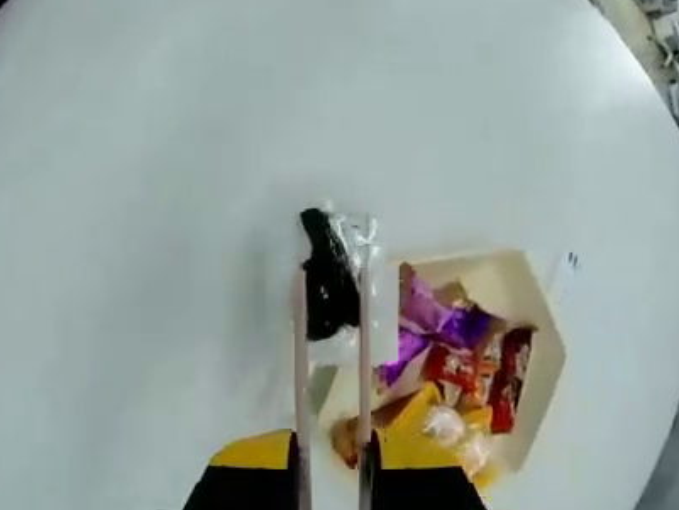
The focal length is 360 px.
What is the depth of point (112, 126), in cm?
18.4
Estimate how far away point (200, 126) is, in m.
0.20
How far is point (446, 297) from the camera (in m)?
0.23
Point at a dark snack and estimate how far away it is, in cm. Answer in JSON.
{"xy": [332, 290], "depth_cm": 13.6}
